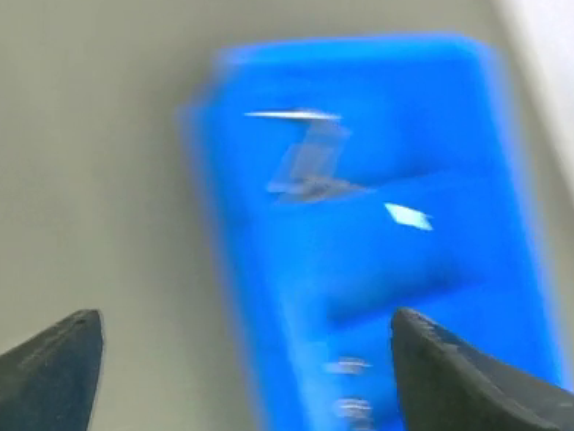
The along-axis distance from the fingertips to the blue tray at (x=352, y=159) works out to 25cm.
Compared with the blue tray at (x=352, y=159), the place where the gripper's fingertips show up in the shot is lower.
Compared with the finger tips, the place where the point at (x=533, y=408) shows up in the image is lower.
